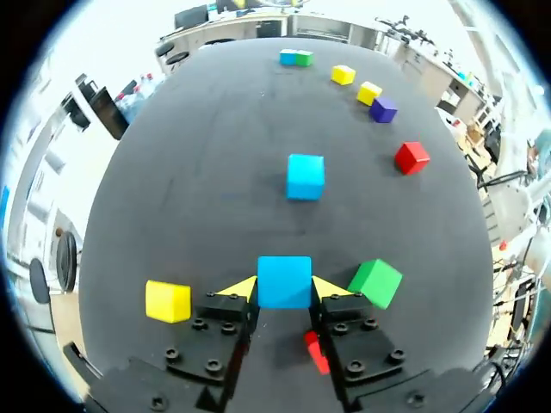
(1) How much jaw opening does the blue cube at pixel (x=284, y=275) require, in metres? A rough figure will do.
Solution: Roughly 0.03 m.
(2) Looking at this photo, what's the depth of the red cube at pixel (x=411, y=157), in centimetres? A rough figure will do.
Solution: Roughly 17 cm.
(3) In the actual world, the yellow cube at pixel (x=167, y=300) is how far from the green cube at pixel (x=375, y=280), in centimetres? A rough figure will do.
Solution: Roughly 16 cm.
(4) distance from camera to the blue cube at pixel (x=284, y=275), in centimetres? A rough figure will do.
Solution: Roughly 10 cm.
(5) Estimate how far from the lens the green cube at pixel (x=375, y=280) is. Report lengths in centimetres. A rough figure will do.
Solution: Roughly 12 cm.
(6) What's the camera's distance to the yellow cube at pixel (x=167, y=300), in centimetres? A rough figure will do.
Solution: Roughly 11 cm.
